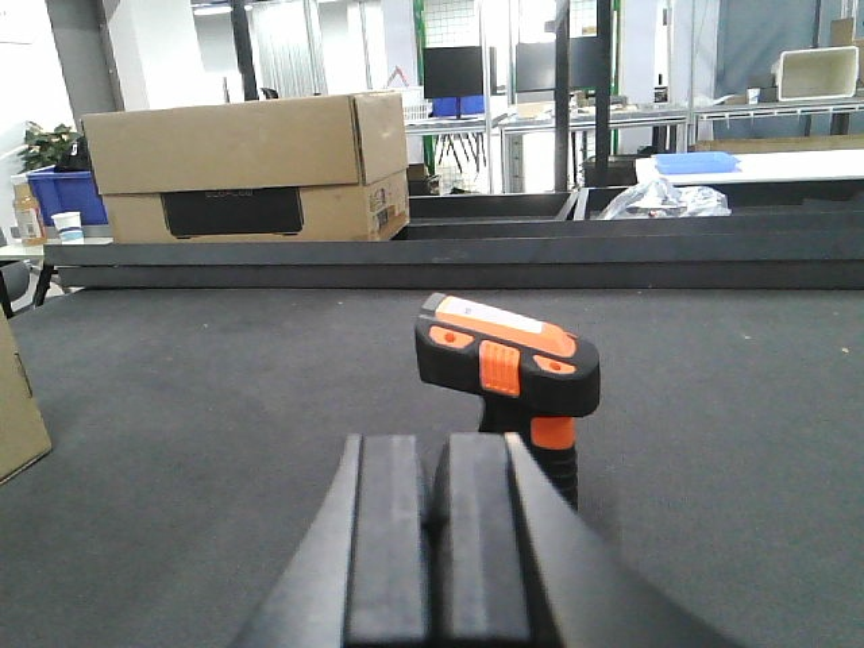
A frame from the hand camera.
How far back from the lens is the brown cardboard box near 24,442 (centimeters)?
About 63.1 cm.
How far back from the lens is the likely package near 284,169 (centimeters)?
About 107.0 cm.
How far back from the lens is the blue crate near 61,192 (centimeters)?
About 191.6 cm.
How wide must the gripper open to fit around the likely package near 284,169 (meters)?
I'd say 0.220 m.
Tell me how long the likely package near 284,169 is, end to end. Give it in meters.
Around 0.532 m long.
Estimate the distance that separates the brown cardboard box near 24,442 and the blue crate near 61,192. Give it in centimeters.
I get 151.6 cm.
